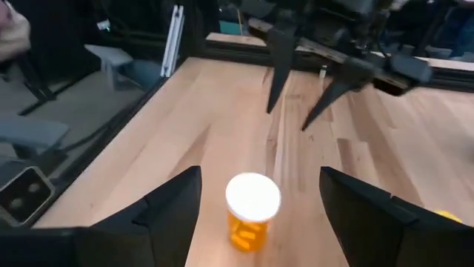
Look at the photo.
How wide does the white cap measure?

4.5 centimetres

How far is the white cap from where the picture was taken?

20.1 centimetres

